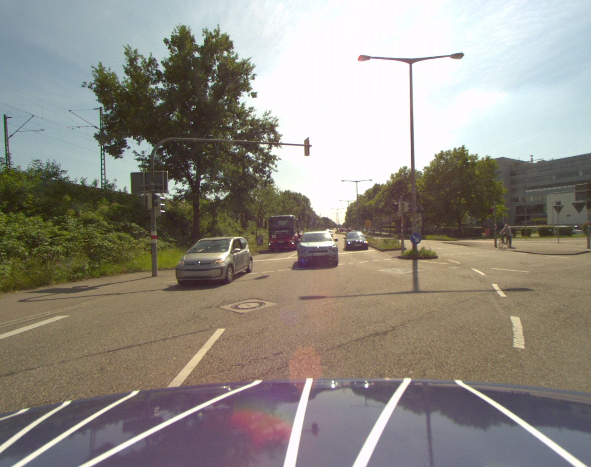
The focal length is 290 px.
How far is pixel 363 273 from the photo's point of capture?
36.1ft

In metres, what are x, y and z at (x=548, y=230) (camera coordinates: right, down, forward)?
(33.30, -0.39, 36.20)

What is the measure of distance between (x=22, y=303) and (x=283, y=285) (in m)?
6.92

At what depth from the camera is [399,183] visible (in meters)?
51.9

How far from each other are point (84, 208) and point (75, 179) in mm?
4357

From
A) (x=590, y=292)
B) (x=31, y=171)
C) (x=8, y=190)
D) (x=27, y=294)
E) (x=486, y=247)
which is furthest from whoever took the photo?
(x=486, y=247)

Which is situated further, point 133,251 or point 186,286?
point 133,251

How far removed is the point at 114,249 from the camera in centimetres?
1257

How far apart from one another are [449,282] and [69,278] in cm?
1275

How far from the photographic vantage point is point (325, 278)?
10309mm

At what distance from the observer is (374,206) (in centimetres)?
6591

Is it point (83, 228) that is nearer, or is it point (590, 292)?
point (590, 292)

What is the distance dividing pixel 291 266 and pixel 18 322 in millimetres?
9469

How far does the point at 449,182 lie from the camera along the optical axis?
47.5m

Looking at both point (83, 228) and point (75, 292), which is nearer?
point (75, 292)

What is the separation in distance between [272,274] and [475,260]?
1005 cm

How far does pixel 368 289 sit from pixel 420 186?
4952cm

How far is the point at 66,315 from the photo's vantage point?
6795 mm

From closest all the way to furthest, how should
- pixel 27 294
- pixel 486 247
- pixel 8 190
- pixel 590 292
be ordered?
pixel 590 292 < pixel 27 294 < pixel 8 190 < pixel 486 247

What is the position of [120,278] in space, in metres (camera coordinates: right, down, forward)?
(-7.16, 1.85, 12.36)

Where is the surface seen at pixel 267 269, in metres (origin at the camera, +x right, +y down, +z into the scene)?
(-1.20, 1.65, 13.21)

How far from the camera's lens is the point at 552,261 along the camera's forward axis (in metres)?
12.9

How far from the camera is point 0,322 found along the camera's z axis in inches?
249
